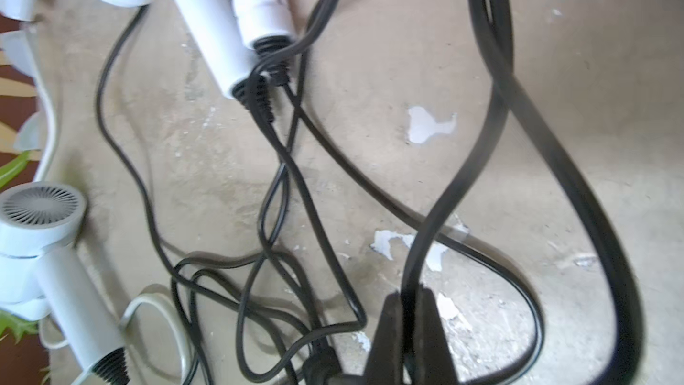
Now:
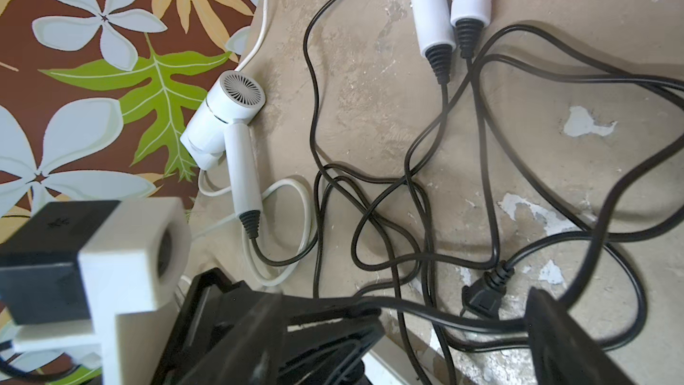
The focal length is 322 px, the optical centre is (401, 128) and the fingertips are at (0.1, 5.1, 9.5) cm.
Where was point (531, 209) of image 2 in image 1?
[405, 241]
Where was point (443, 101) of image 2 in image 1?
[273, 144]
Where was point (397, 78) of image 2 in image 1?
[223, 129]
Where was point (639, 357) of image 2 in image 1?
[552, 369]
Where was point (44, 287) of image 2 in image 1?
out of view
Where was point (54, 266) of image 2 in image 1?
out of view
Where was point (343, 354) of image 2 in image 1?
out of view
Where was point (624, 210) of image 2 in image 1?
[491, 212]
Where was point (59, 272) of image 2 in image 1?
out of view
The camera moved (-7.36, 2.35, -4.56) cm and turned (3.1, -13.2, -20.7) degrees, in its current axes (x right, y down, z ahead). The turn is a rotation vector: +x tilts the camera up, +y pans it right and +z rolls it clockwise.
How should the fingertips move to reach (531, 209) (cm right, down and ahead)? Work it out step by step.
In image 1: (405, 241)
Lens distortion: small
Without the rotation = (405, 241) rotated by (-3.1, 13.2, 20.7) degrees = (434, 270)
Disparity in x = 434 − 531 = -97 px
Pixels from centre = 434 − 401 = 33 px
Depth = (focal length × move right − pixels from centre × move ahead) / disparity = (322 × (-7.36) − 33 × (-4.56)) / (-97) = (-2369.92 − (-150.48)) / (-97) = -2219.44 / (-97) = 22.9 cm
Right of the camera ≈ 9.2 cm
Down from the camera ≈ 5.3 cm
From the fingertips = (right, down, depth) − fingertips = (9.2, 5.3, 22.9) − (0.1, 5.1, 9.5) = (9.1, 0.2, 13.4) cm
Would closing now pinch that exact spot? no
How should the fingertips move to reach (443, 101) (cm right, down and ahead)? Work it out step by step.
In image 1: (273, 144)
Lens distortion: small
Without the rotation = (273, 144) rotated by (-3.1, 13.2, 20.7) degrees = (351, 129)
Disparity in x = 351 − 443 = -92 px
Pixels from centre = 351 − 401 = -50 px
Depth = (focal length × move right − pixels from centre × move ahead) / disparity = (322 × (-7.36) − (-50) × (-4.56)) / (-92) = (-2369.92 − 228) / (-92) = -2597.92 / (-92) = 28.2 cm
Right of the camera ≈ 3.7 cm
Down from the camera ≈ -2.2 cm
From the fingertips = (right, down, depth) − fingertips = (3.7, -2.2, 28.2) − (0.1, 5.1, 9.5) = (3.6, -7.3, 18.7) cm
Would closing now pinch that exact spot? no
